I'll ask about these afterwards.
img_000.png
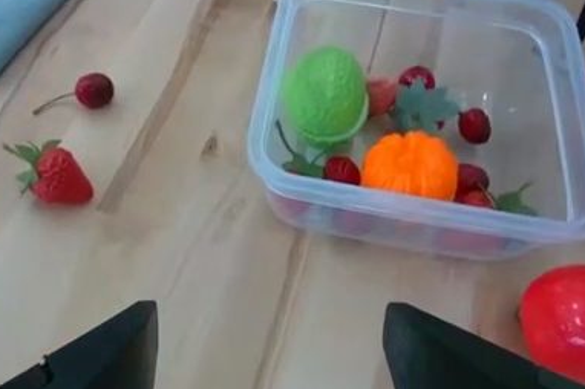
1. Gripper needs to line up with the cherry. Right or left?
Left.
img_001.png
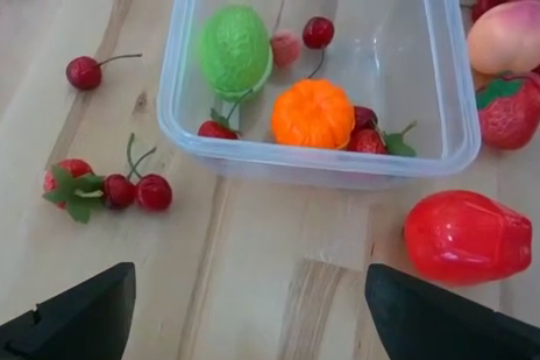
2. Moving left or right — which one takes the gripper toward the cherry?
Left.
